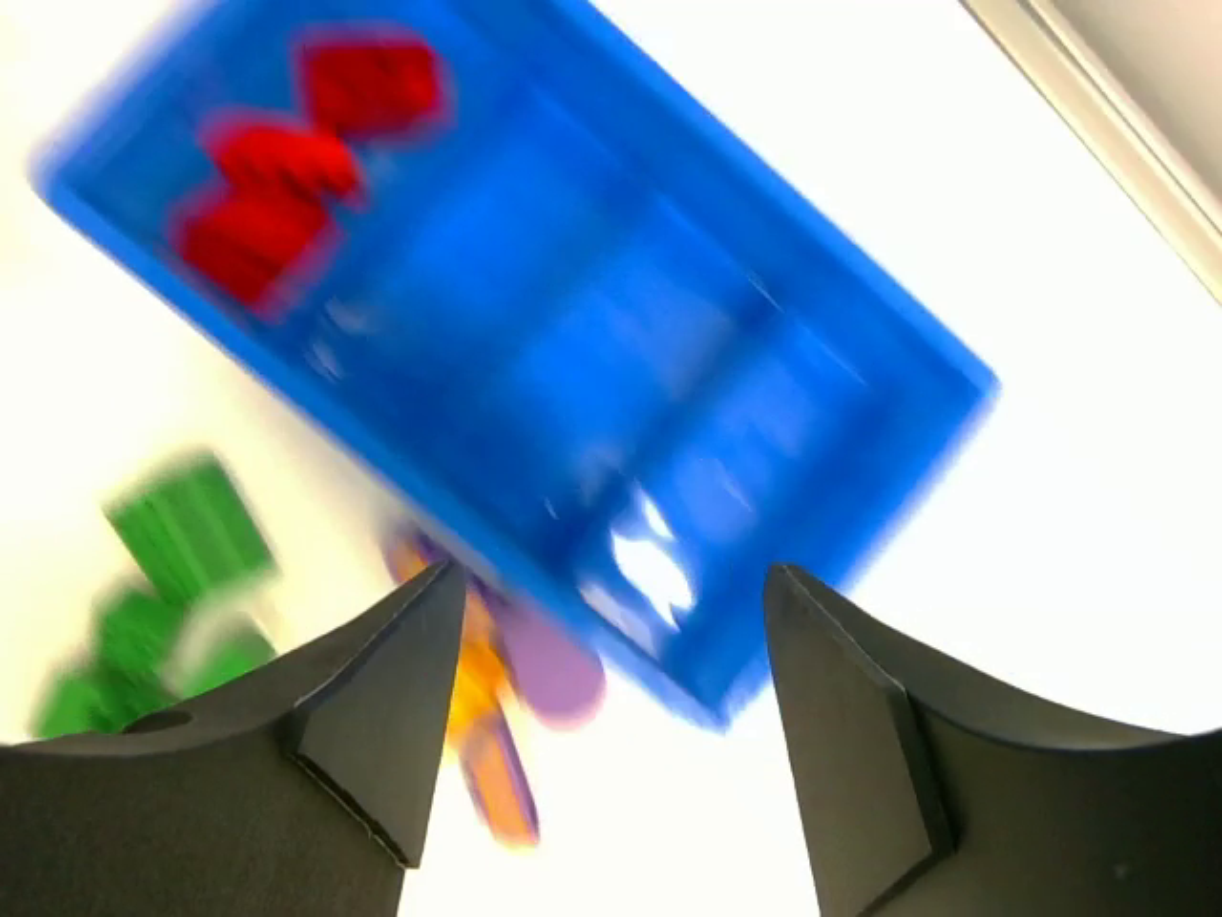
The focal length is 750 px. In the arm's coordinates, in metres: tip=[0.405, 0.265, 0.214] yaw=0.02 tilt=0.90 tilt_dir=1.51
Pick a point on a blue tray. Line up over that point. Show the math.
Blue tray: at (634, 377)
Spot straight below the gripper: (567, 531)
Offset right in the image ≈ 0.035 m
Offset up in the image ≈ 0.076 m
Image right, in the arm's axes = (cos(yaw), sin(yaw)) = (cos(0.02), sin(0.02)) = (1.000, 0.020)
Image up, in the arm's axes = (-sin(yaw), cos(yaw)) = (-0.020, 1.000)
Move = offset right × image right + offset up × image up = 0.035 × (1.000, 0.020) + 0.076 × (-0.020, 1.000) = (0.033, 0.077) m
New position = tip + move = (0.405, 0.265) + (0.033, 0.077) = (0.438, 0.342) m
Length of the move = √(0.033² + 0.077²) = 0.084 m
Lined up before the move (within 0.02 m)? 0.084 ≥ 0.02, so no
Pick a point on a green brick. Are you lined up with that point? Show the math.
Green brick: at (188, 530)
Spot straight below the gripper: (567, 531)
Offset right in the image ≈ -0.173 m
Offset up in the image ≈ 0.003 m
Image right, in the arm's axes = (cos(yaw), sin(yaw)) = (cos(0.02), sin(0.02)) = (1.000, 0.020)
Image up, in the arm's axes = (-sin(yaw), cos(yaw)) = (-0.020, 1.000)
Move = offset right × image right + offset up × image up = -0.173 × (1.000, 0.020) + 0.003 × (-0.020, 1.000) = (-0.173, 0.000) m
New position = tip + move = (0.405, 0.265) + (-0.173, 0.000) = (0.232, 0.265) m
Length of the move = √((-0.173)² + 0.000²) = 0.173 m
Lined up (within 0.02 m)? 0.173 ≥ 0.02, so no
